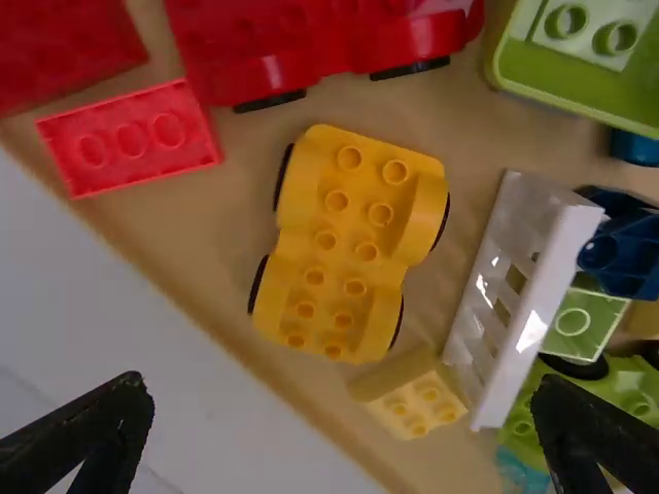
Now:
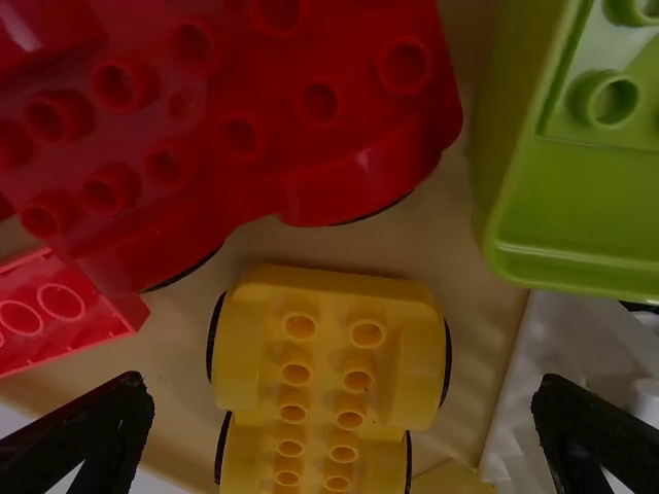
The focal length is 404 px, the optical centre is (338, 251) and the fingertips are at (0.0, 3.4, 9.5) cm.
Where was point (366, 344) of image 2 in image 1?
[393, 180]
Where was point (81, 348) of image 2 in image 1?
[169, 174]
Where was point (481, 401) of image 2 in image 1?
[453, 282]
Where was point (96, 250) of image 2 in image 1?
[234, 65]
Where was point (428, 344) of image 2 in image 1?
[435, 194]
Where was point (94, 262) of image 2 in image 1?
[226, 76]
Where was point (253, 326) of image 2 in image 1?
[318, 154]
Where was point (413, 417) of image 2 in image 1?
[415, 249]
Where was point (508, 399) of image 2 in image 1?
[475, 273]
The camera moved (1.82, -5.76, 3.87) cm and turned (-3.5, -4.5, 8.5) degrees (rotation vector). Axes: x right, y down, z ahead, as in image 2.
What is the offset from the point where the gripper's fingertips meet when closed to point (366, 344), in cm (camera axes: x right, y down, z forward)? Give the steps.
Match in image 1: (393, 180)
Lens distortion: small
Without the rotation = (393, 180) rotated by (3.5, 4.5, -8.5) degrees = (413, 143)
Parallax in y = 143 - 344 = -201 px
Pixels from centre = 143 - 251 = -108 px
Depth = (focal length * move down - pixels from centre * move ahead) / parallax = (404 * (-5.76) - (-108) * 3.87) / (-201) = (-2327.04 - (-417.96)) / (-201) = -1909.08 / (-201) = 9.5 cm
Right of the camera = (x - centre x) * depth / focal length = (366 - 338) * 9.5 / 404 = 0.7 cm
Down from the camera = (y - centre y) * depth / focal length = (344 - 251) * 9.5 / 404 = 2.2 cm
From the fingertips = (right, down, depth) - fingertips = (0.7, 2.2, 9.5) - (0.0, 3.4, 9.5) = (0.7, -1.2, 0.0) cm
Between the fingers? maybe
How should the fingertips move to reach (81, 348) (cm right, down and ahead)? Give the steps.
Match in image 1: (169, 174)
Lens distortion: small
Without the rotation = (169, 174) rotated by (3.5, 4.5, -8.5) degrees = (192, 174)
Parallax in y = 174 - 348 = -174 px
Pixels from centre = 174 - 251 = -77 px
Depth = (focal length * move down - pixels from centre * move ahead) / parallax = (404 * (-5.76) - (-77) * 3.87) / (-174) = (-2327.04 - (-297.99)) / (-174) = -2029.05 / (-174) = 11.7 cm
Right of the camera = (x - centre x) * depth / focal length = (81 - 338) * 11.7 / 404 = -7.4 cm
Down from the camera = (y - centre y) * depth / focal length = (348 - 251) * 11.7 / 404 = 2.8 cm
From the fingertips = (right, down, depth) - fingertips = (-7.4, 2.8, 11.7) - (0.0, 3.4, 9.5) = (-7.4, -0.6, 2.2) cm
Between the fingers? no
